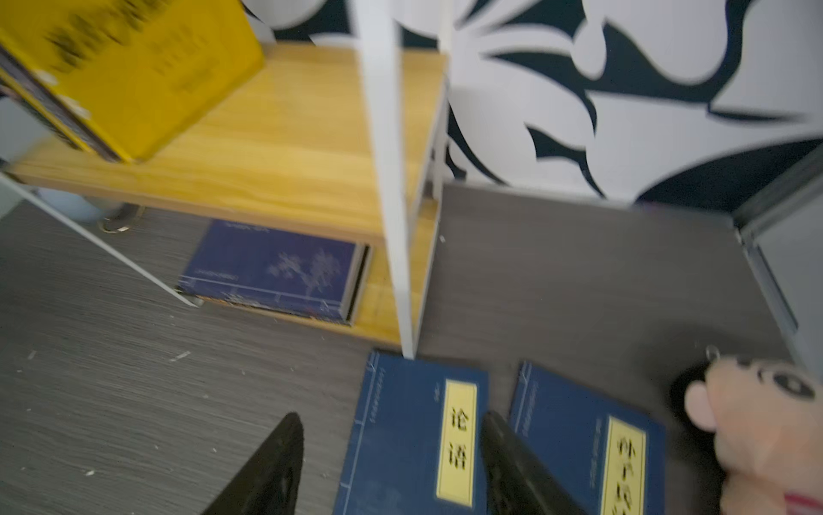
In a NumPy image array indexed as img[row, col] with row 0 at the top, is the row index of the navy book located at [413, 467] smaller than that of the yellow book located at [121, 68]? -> no
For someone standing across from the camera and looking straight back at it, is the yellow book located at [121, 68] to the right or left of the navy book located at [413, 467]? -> right
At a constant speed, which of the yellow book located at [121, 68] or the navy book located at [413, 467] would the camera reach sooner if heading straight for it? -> the yellow book
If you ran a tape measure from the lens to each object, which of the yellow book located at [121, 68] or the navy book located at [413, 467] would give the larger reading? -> the navy book
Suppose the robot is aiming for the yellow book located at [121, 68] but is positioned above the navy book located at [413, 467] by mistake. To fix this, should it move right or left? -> left
